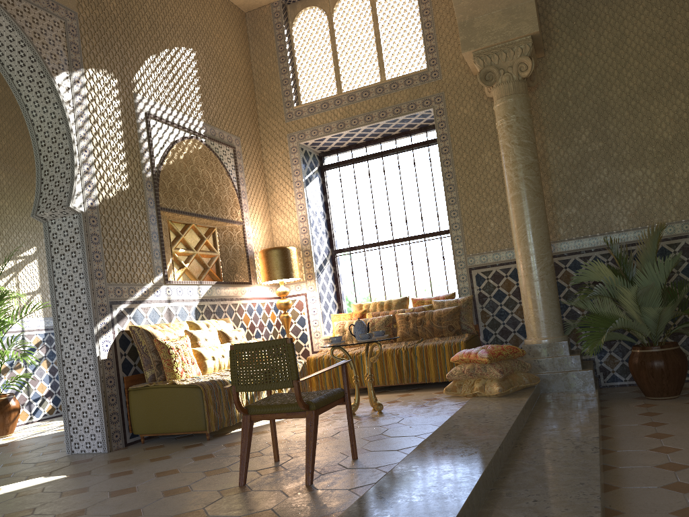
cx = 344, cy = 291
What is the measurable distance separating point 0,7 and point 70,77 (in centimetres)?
111

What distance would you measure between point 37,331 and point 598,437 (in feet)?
37.4

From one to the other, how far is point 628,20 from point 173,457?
9.58 m

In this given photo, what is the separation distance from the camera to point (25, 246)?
41.9 ft

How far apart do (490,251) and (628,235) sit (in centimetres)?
224

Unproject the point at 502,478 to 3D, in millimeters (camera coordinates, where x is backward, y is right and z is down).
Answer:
(-4956, 1318, 1556)

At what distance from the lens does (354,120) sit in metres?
11.6

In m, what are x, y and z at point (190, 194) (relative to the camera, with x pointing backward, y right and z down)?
(-9.94, -2.56, -1.63)

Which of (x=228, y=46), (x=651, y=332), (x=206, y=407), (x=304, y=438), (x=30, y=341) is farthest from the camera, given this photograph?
(x=30, y=341)

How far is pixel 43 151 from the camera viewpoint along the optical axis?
313 inches

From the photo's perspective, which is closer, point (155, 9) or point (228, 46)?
point (155, 9)

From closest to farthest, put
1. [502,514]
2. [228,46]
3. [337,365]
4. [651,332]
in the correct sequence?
[502,514] → [337,365] → [651,332] → [228,46]

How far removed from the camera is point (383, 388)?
35.1ft

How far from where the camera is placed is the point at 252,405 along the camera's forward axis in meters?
5.29

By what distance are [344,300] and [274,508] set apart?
896 cm

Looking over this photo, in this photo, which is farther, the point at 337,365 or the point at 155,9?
the point at 155,9

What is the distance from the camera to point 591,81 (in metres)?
9.97

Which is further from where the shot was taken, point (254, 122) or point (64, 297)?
point (254, 122)

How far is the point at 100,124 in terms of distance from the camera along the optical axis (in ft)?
27.1

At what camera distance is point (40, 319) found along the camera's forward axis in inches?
506

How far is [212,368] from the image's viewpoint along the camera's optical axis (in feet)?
27.9

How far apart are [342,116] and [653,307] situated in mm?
6675

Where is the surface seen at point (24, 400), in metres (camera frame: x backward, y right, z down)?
(-12.26, -6.58, 2.24)
